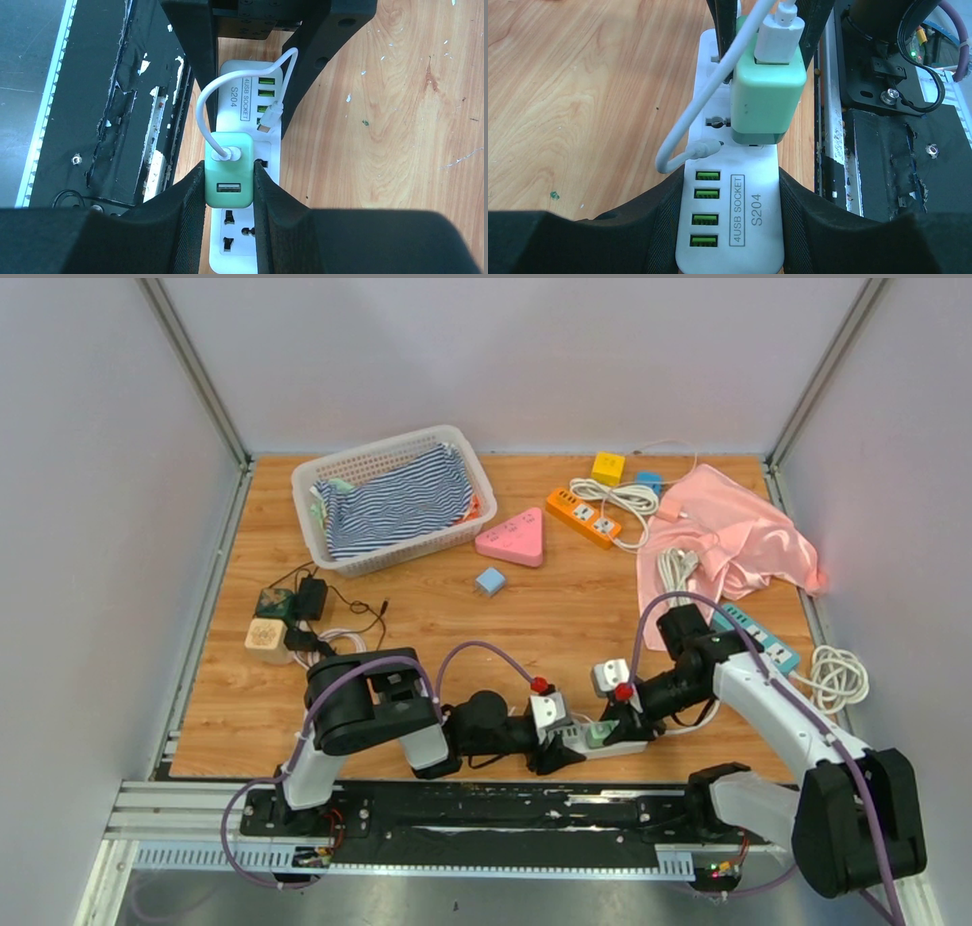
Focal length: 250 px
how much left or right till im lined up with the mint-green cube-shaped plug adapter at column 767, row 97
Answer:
0.013 m right.
